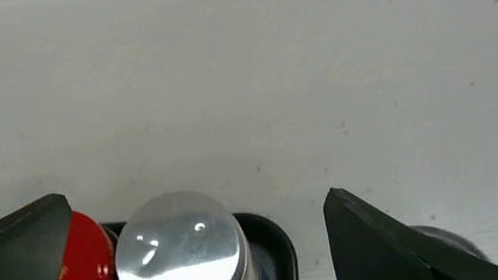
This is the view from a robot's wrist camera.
- If the jaws kept going straight ahead, would they pass within 1.4 inches of the round silver lid near (181, 249)?
- no
